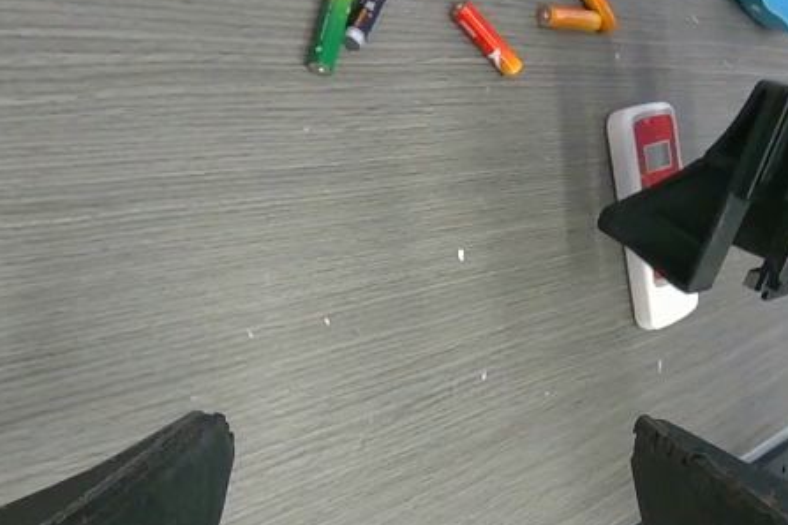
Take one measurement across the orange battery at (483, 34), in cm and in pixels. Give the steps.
Physical size ≈ 4.2 cm
Endpoints: (458, 6), (516, 72)
Apparent size = √((516 - 458)² + (72 - 6)²) = 88 px
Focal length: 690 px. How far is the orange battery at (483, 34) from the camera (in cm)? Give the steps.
Depth = focal length × physical size / apparent size = 690 × 4.2 / 88 = 32.9 cm
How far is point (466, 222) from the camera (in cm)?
33.5
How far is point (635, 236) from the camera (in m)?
0.365
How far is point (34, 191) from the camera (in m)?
0.217
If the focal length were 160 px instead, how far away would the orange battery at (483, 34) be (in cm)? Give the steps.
Depth = focal length × physical size / apparent size = 160 × 4.2 / 88 = 7.6 cm
